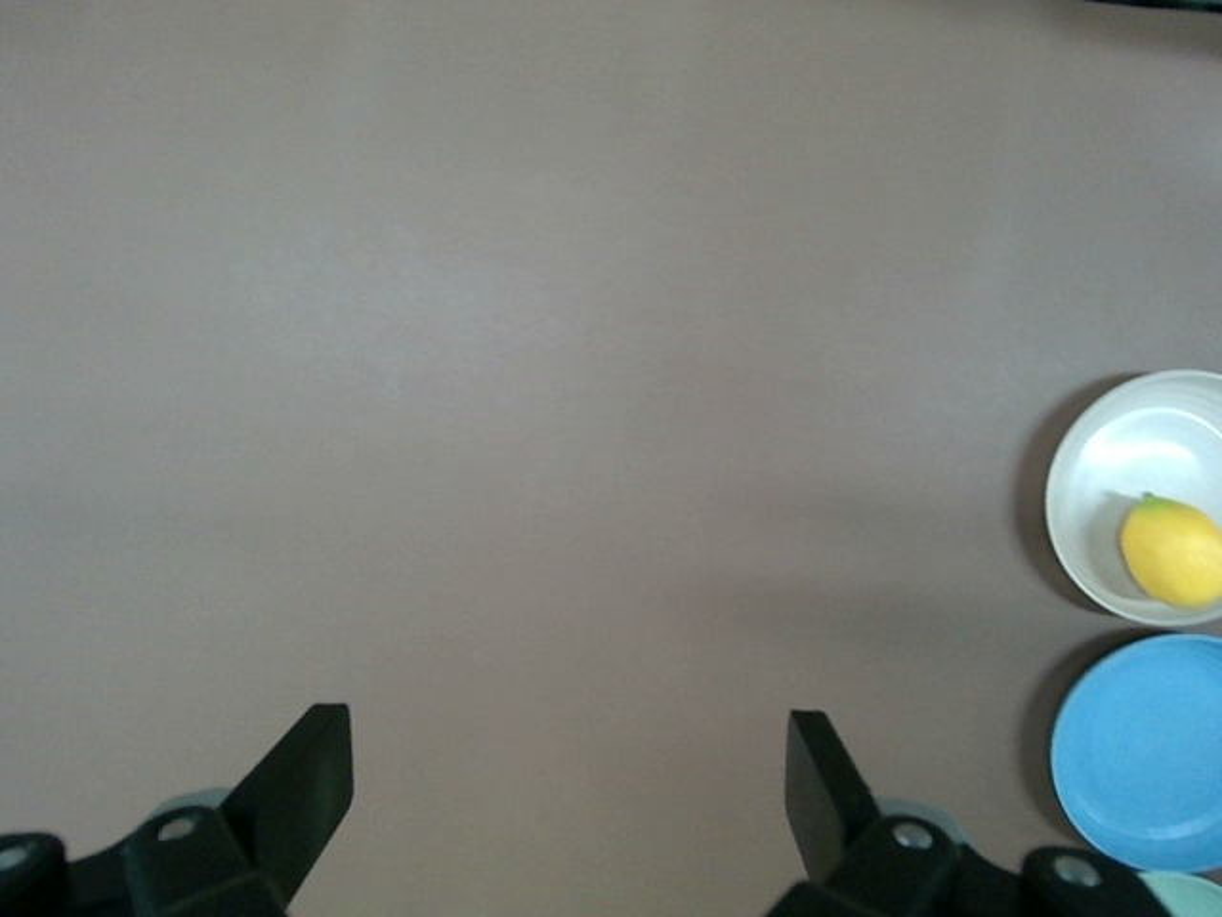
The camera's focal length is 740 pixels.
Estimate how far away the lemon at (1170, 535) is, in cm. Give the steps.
True size ~ 7.9 cm
Edge pixels: (1170, 499), (1170, 604)
Apparent size = 604 - 499 = 105 px
Distance = focal length * true size / apparent size = 740 * 7.9 / 105 = 55.7 cm
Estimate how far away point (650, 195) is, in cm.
58.3
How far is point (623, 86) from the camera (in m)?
0.576
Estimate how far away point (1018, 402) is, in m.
0.590
